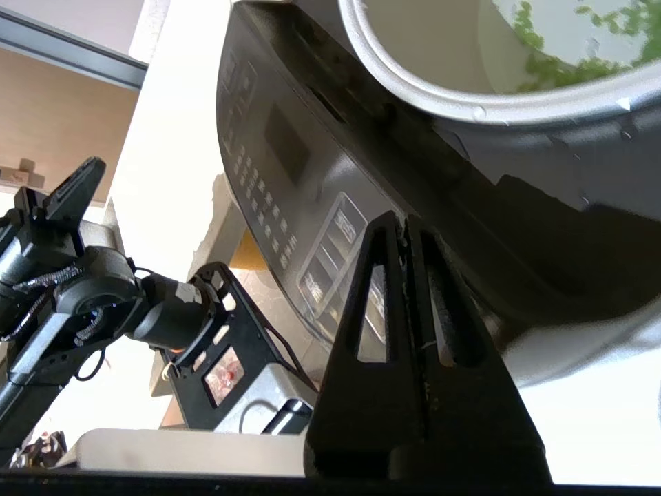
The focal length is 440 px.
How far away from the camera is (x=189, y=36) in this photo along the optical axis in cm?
76.8

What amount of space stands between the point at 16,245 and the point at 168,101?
1.656 feet

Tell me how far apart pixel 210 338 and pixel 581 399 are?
1.359ft

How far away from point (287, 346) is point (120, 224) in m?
0.678

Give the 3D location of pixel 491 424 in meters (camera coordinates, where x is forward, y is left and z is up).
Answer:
(0.066, -0.025, -0.027)

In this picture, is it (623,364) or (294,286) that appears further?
(623,364)

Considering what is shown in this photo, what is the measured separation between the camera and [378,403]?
0.072m

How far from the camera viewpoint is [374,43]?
0.604ft

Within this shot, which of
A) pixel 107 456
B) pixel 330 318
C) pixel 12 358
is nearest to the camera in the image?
pixel 330 318

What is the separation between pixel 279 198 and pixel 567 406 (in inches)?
8.66

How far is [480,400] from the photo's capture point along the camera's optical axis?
0.229 feet

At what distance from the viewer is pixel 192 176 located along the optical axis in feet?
2.388

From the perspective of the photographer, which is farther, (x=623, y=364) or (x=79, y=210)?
(x=79, y=210)

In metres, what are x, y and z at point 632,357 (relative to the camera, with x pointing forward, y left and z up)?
(0.241, -0.171, -0.062)

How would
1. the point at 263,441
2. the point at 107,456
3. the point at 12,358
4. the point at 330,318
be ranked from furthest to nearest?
the point at 12,358, the point at 263,441, the point at 107,456, the point at 330,318

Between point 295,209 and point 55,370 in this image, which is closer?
point 295,209

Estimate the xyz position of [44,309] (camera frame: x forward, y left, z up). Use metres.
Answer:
(0.443, 0.272, -0.059)

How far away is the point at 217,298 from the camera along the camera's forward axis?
0.563 metres

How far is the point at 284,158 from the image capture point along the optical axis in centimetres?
17.7

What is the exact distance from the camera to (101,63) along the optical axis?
0.972 meters

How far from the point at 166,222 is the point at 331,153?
72.4 cm

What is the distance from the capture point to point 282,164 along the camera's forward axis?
7.03 inches

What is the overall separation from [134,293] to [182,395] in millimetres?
154
